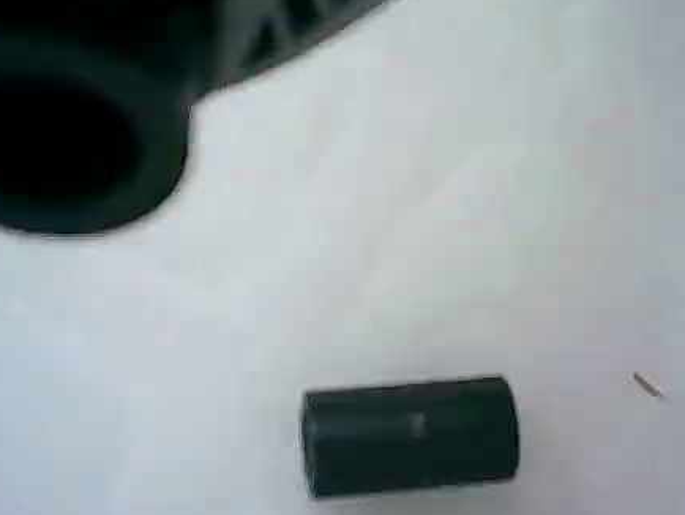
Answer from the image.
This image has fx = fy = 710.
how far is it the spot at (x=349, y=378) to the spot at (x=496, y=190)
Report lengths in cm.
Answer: 9.5cm
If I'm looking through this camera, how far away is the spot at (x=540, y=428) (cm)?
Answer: 28.3cm
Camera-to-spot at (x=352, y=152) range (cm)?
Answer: 28.4cm
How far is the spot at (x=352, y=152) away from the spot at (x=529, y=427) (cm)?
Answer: 13.0cm
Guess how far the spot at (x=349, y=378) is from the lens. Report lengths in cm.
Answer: 28.2cm
